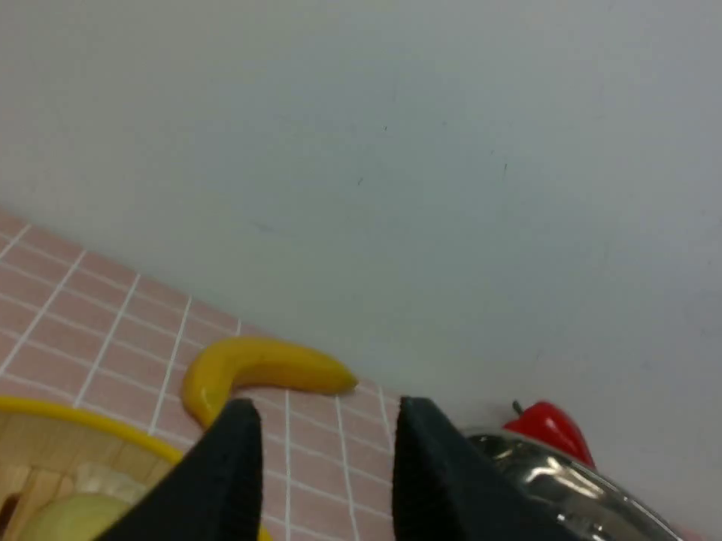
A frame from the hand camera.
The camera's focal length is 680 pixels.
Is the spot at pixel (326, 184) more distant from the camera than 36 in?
no
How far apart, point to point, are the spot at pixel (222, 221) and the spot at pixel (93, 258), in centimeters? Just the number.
10.9
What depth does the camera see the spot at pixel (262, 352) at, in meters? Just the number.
0.503
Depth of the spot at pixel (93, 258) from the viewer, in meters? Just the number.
0.543
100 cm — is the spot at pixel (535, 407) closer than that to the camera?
yes
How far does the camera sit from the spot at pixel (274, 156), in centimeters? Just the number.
54.4
